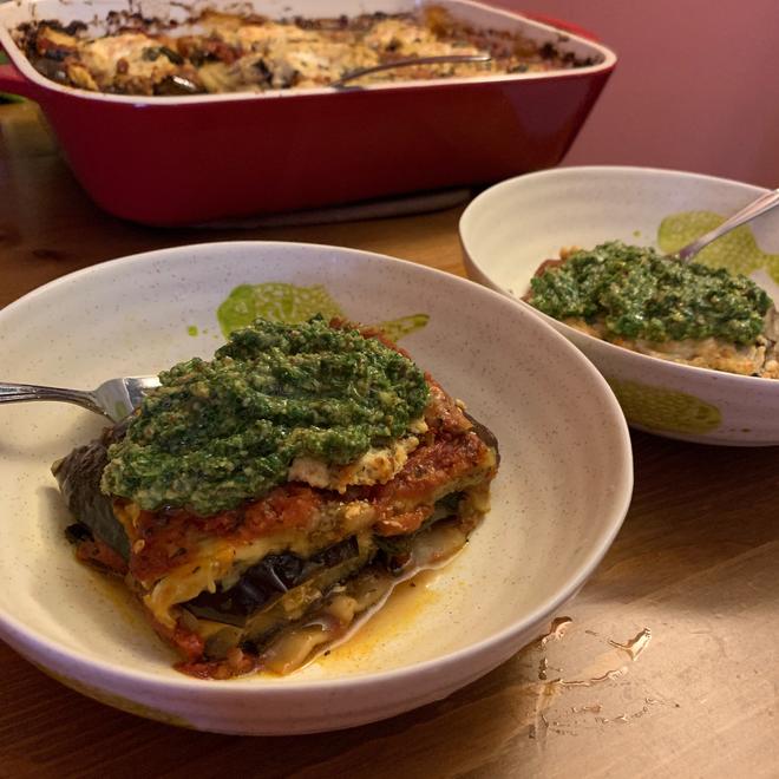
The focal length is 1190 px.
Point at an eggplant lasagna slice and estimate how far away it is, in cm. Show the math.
Location: (280, 491)
Edges: (82, 558), (478, 424)
Apparent size = √((478 - 82)² + (558 - 424)²) = 418 px
Real size ≈ 11.0 cm
Depth = focal length · real size / apparent size = 1190 · 11.0 / 418 = 31.3 cm
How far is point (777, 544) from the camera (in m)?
0.36
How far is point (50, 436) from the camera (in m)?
0.35
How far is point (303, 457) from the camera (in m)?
0.31
